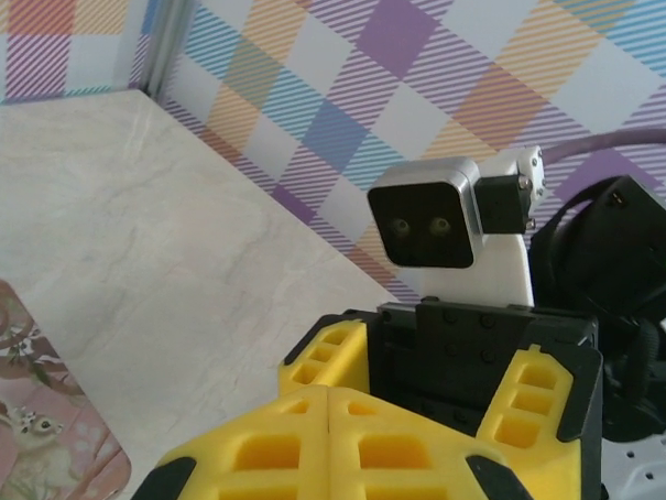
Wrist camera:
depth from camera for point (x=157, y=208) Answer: approximately 55 cm
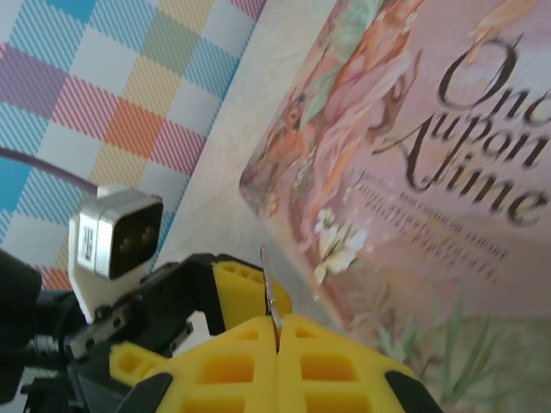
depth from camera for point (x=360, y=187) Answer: approximately 15 cm
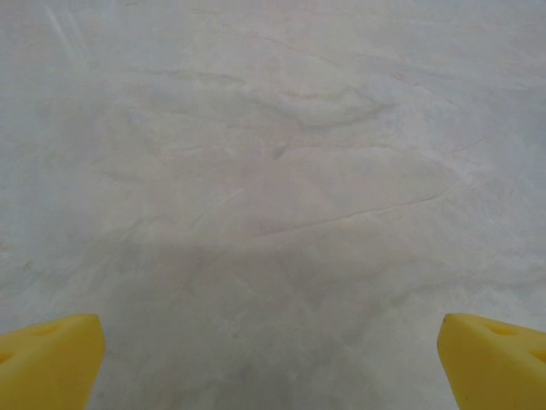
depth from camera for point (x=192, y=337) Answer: approximately 14 cm
